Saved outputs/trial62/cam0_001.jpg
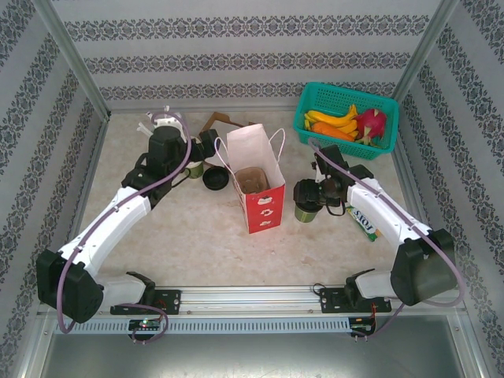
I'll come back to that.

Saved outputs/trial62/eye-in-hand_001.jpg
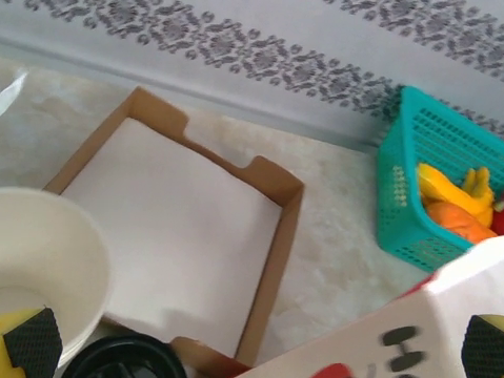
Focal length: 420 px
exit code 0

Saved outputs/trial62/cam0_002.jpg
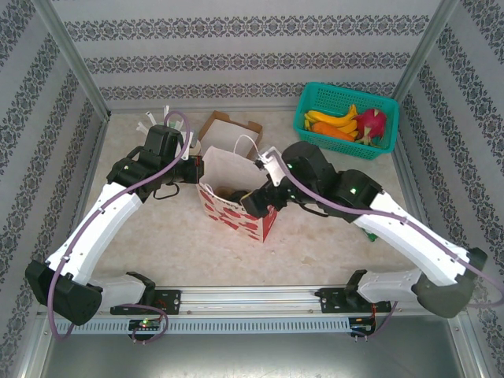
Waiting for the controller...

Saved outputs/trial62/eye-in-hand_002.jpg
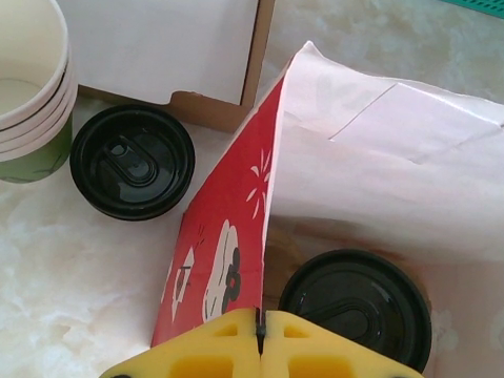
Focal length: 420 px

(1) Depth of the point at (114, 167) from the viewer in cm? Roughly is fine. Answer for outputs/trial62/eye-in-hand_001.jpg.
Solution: 41 cm
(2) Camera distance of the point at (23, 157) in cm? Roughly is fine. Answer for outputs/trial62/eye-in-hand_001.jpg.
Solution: 39 cm
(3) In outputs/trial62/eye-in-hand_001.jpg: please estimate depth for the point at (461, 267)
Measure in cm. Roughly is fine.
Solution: 16 cm
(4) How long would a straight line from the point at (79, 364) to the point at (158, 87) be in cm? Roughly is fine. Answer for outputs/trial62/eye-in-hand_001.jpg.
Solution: 35 cm
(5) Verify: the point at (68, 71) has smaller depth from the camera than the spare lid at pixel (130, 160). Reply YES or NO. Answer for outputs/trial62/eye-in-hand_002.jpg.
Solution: YES
